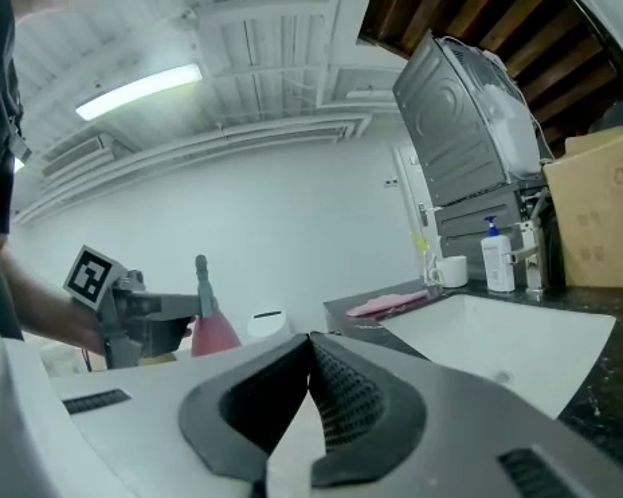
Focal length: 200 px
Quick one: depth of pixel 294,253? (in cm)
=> 243.4 cm, roughly.
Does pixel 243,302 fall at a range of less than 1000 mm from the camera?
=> No
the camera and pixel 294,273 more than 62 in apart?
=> Yes
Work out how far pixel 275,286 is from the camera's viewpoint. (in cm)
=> Pixel 275,286 sits about 240.1 cm away.
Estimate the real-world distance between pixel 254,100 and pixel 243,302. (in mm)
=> Looks like 2371 mm.
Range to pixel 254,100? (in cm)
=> Close to 189.3 cm.
